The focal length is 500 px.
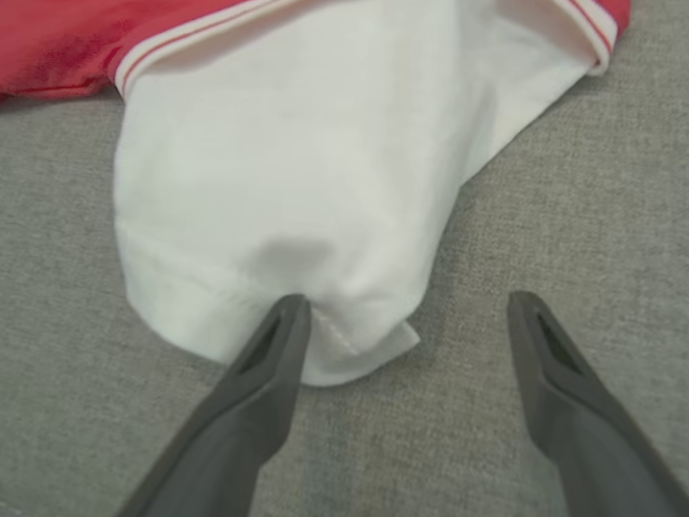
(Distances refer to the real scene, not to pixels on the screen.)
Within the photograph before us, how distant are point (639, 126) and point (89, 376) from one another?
0.15 meters

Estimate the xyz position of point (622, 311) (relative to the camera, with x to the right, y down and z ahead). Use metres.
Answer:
(0.059, 0.011, 0.101)

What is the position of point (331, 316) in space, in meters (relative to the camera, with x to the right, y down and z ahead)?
(-0.003, 0.012, 0.106)

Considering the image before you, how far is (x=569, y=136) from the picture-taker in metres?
0.12

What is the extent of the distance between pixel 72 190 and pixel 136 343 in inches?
2.45

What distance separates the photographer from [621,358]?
97 mm

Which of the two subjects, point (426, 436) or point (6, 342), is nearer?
point (426, 436)

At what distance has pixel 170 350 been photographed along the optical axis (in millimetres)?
128

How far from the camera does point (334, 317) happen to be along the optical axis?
105 mm

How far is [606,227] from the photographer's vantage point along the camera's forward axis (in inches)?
4.35

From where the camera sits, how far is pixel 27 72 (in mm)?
180

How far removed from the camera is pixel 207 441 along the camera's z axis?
0.07 m

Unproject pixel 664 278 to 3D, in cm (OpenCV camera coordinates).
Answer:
(6.9, 0.4, 10.2)

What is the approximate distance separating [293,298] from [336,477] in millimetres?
39

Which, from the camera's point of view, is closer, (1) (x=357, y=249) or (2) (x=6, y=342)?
(1) (x=357, y=249)

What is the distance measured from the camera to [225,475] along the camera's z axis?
0.227ft

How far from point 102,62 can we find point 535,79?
136 millimetres

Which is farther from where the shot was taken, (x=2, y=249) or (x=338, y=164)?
(x=2, y=249)

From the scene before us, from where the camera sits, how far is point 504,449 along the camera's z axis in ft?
0.32

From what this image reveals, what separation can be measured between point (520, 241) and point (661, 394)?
4.3 cm

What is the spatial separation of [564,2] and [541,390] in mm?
97
